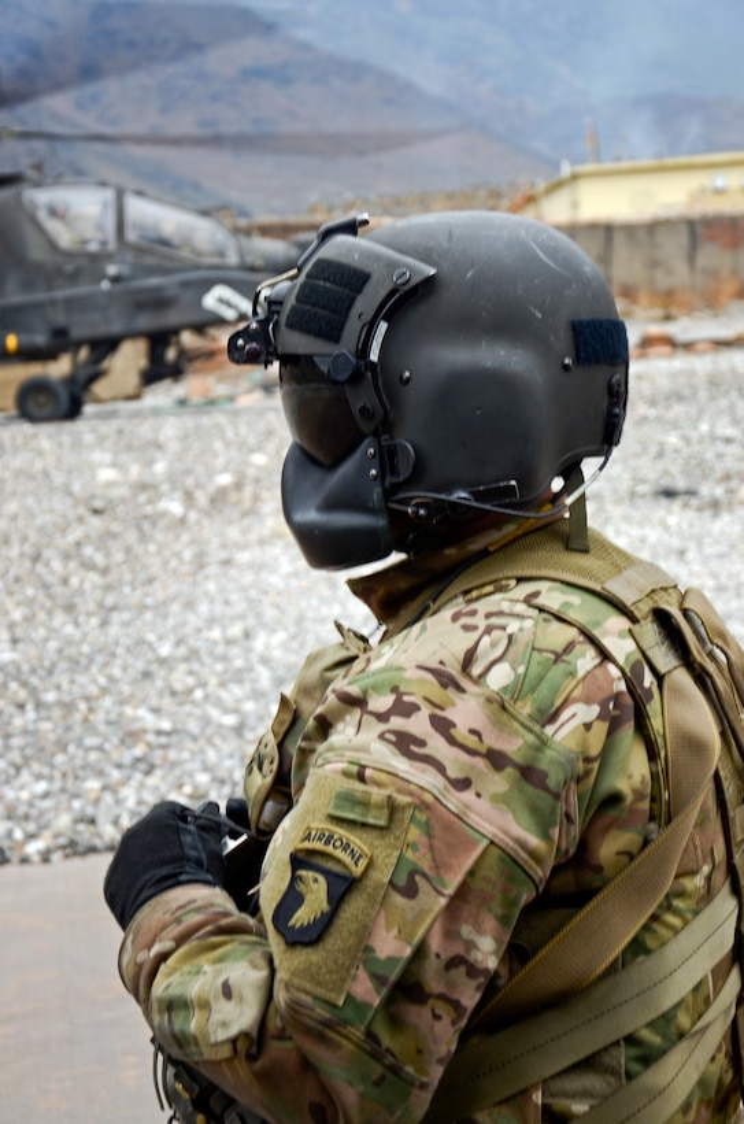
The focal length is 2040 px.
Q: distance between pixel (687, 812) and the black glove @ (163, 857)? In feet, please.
Straight line: 1.4 feet.
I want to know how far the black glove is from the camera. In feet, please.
That's 5.4 feet.
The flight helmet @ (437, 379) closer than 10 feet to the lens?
Yes.
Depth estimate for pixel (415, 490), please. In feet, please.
Close to 5.4 feet.
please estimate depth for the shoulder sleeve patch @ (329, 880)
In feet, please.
The shoulder sleeve patch @ (329, 880) sits about 4.7 feet away.
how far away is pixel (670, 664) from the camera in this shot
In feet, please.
Roughly 5.1 feet.
